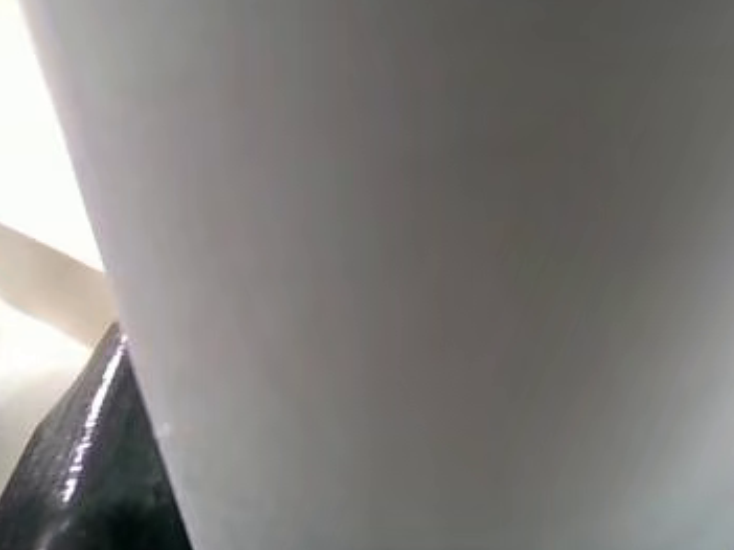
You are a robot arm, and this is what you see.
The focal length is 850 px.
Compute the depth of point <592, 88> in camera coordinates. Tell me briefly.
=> Relative to the camera, point <592, 88> sits at a depth of 5.1 centimetres.
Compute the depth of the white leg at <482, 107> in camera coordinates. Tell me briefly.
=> Relative to the camera, the white leg at <482, 107> sits at a depth of 5.2 centimetres.
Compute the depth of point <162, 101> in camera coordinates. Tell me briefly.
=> Relative to the camera, point <162, 101> sits at a depth of 5.6 centimetres.
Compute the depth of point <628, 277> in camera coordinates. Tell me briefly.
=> Relative to the camera, point <628, 277> sits at a depth of 5.9 centimetres.
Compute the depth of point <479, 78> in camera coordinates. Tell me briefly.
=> Relative to the camera, point <479, 78> sits at a depth of 5.1 centimetres.
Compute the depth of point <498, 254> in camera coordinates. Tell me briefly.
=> Relative to the camera, point <498, 254> sits at a depth of 5.8 centimetres.
